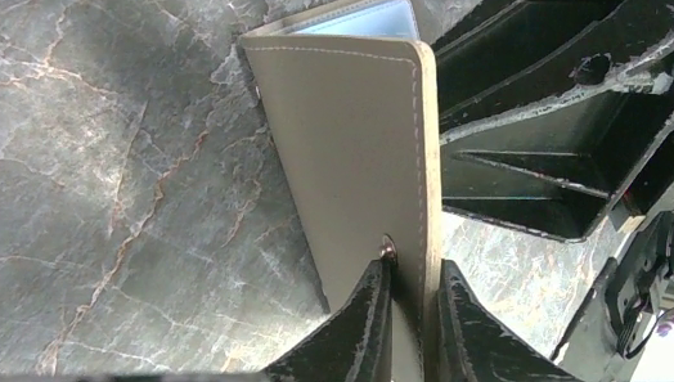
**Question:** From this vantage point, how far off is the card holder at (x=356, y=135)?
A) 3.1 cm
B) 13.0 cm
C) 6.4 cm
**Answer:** B

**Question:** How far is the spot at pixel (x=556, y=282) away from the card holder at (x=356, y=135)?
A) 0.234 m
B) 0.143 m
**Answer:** A

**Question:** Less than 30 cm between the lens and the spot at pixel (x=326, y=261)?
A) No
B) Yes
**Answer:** B

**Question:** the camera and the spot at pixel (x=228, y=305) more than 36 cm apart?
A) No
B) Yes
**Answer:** A

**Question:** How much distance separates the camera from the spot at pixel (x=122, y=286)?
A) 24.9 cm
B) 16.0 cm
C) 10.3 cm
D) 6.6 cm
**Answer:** B

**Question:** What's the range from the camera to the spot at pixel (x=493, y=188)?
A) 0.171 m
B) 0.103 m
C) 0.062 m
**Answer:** A

